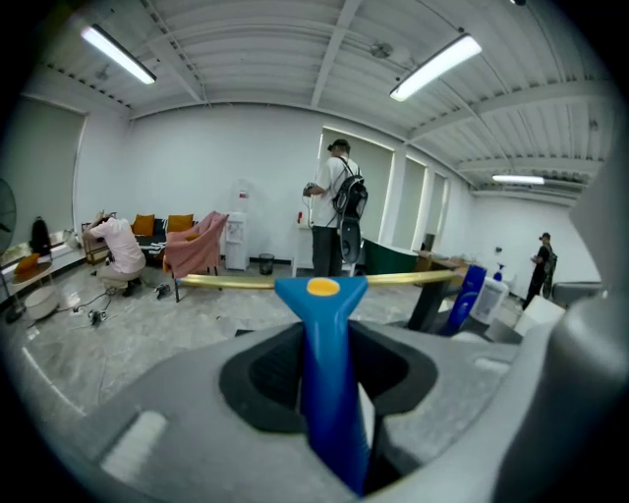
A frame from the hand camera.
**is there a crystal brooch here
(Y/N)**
N.

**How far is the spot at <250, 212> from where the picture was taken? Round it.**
About 2.2 metres from the camera.

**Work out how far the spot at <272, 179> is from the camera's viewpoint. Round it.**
I'd estimate 2.2 metres.

